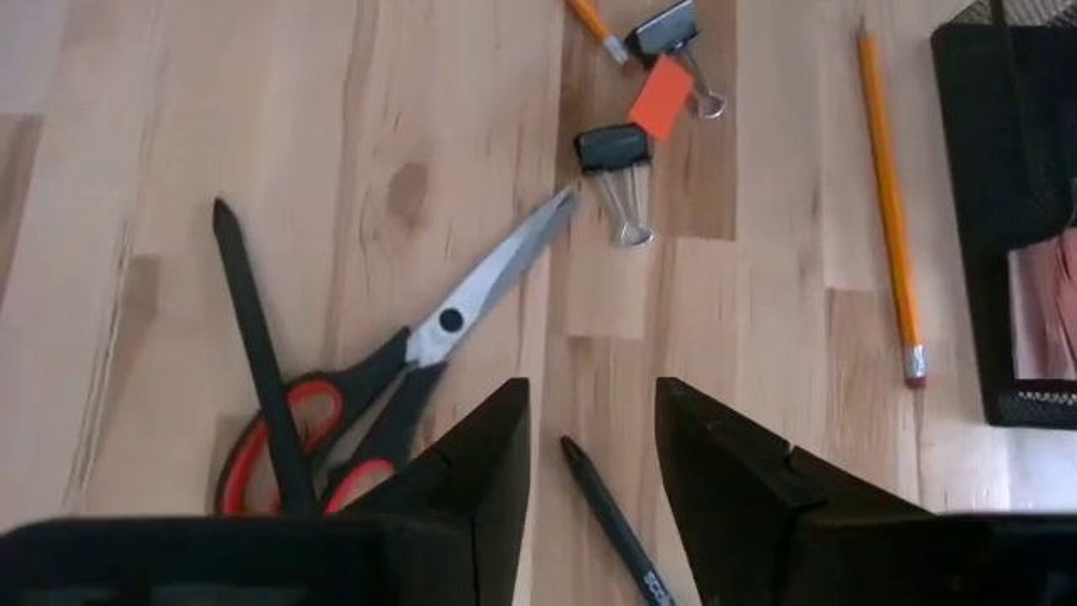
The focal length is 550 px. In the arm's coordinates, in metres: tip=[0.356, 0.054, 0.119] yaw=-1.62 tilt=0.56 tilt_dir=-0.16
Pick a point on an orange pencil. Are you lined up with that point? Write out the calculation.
Orange pencil: pixel (914, 359)
Going straight down, the gripper lands at: (554, 404)
Error right in the image ≈ 0.169 m
Error up in the image ≈ 0.020 m
Image right, in the arm's axes = (cos(yaw), sin(yaw)) = (cos(-1.62), sin(-1.62)) = (-0.049, -0.999)
Image up, in the arm's axes = (-sin(yaw), cos(yaw)) = (0.999, -0.049)
Move = error right × image right + error up × image up = 0.169 × (-0.049, -0.999) + 0.020 × (0.999, -0.049) = (0.012, -0.170) m
Goal = tip + move = (0.356, 0.054) + (0.012, -0.170) = (0.368, -0.116) m
Length of the move = √(0.012² + (-0.170)²) = 0.170 m
Lined up (within 0.02 m)? 0.170 ≥ 0.02, so no
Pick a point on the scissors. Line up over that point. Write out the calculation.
Scissors: pixel (312, 406)
Going straight down, the gripper lands at: (554, 404)
Error right in the image ≈ -0.100 m
Error up in the image ≈ -0.002 m
Image right, in the arm's axes = (cos(yaw), sin(yaw)) = (cos(-1.62), sin(-1.62)) = (-0.049, -0.999)
Image up, in the arm's axes = (-sin(yaw), cos(yaw)) = (0.999, -0.049)
Move = error right × image right + error up × image up = -0.100 × (-0.049, -0.999) + (-0.002) × (0.999, -0.049) = (0.003, 0.100) m
Goal = tip + move = (0.356, 0.054) + (0.003, 0.100) = (0.359, 0.154) m
Length of the move = √(0.003² + 0.100²) = 0.100 m
Lined up before the move (within 0.02 m)? 0.100 ≥ 0.02, so no
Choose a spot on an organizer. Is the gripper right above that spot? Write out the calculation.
Organizer: pixel (1003, 49)
Going straight down, the gripper lands at: (554, 404)
Error right in the image ≈ 0.218 m
Error up in the image ≈ 0.170 m
Image right, in the arm's axes = (cos(yaw), sin(yaw)) = (cos(-1.62), sin(-1.62)) = (-0.049, -0.999)
Image up, in the arm's axes = (-sin(yaw), cos(yaw)) = (0.999, -0.049)
Move = error right × image right + error up × image up = 0.218 × (-0.049, -0.999) + 0.170 × (0.999, -0.049) = (0.159, -0.226) m
Goal = tip + move = (0.356, 0.054) + (0.159, -0.226) = (0.515, -0.172) m
Length of the move = √(0.159² + (-0.226)²) = 0.276 m
Lined up (within 0.02 m)? 0.276 ≥ 0.02, so no
